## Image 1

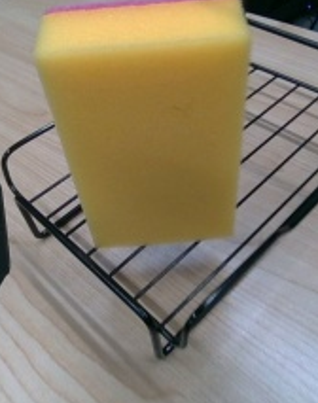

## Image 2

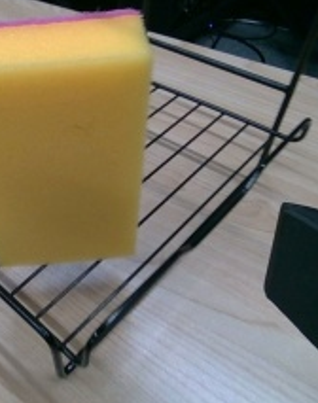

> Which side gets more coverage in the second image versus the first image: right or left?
right
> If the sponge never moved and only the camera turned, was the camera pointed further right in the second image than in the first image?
yes
